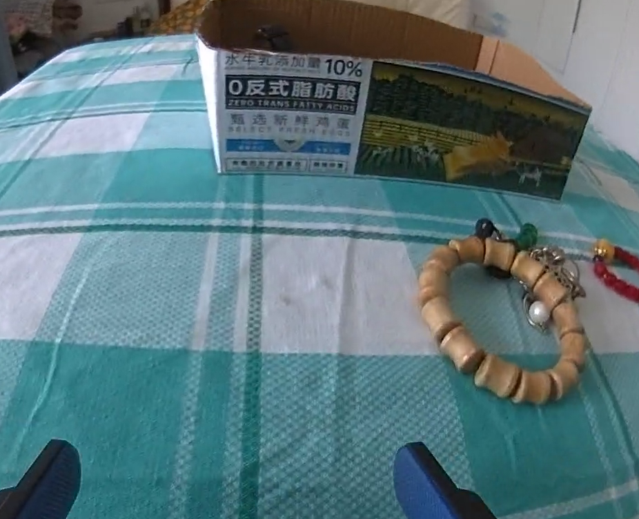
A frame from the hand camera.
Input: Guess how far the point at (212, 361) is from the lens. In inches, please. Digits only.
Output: 5.9
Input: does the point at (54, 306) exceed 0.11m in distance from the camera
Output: Yes
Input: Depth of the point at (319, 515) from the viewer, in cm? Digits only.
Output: 11.2
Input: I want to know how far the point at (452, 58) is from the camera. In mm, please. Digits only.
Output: 414
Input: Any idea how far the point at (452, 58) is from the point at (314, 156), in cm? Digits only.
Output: 26.8
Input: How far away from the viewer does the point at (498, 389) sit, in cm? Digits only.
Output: 15.3
